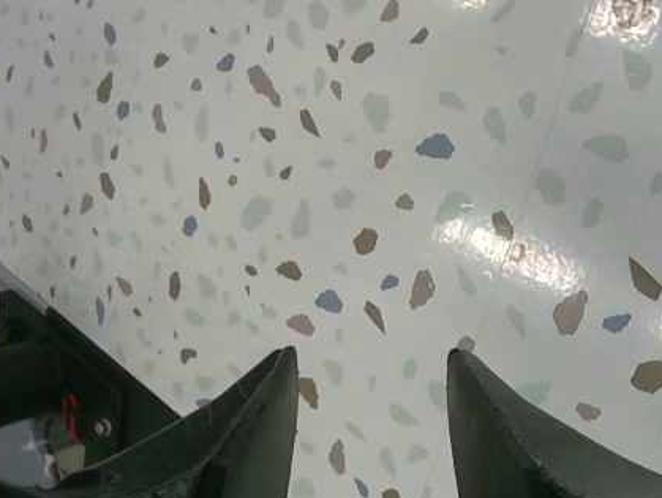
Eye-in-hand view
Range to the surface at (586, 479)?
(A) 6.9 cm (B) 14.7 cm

A

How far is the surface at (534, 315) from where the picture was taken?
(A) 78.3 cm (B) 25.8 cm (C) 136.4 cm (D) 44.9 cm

B

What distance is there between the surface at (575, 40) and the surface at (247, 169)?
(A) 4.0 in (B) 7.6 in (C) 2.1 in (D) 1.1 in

B

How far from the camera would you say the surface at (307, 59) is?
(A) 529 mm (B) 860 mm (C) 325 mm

C

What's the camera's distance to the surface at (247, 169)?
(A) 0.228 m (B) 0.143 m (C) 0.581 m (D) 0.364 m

D

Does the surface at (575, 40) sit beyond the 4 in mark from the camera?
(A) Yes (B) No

A

